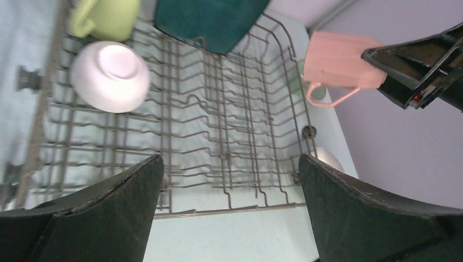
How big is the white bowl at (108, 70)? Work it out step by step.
True span ≈ 9.8 cm
Edge pixels: (95, 107), (126, 46)
Apparent span = √((126 − 95)² + (107 − 46)²) = 68 px
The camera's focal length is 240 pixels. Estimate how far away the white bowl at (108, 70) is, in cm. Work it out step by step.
Distance from the camera = focal length × true span / apparent span = 240 × 9.8 / 68 = 34.6 cm
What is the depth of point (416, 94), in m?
0.313
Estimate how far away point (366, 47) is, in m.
0.320
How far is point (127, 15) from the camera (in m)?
0.349
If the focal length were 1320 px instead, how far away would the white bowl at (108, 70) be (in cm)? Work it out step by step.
Distance from the camera = focal length × true span / apparent span = 1320 × 9.8 / 68 = 190.2 cm
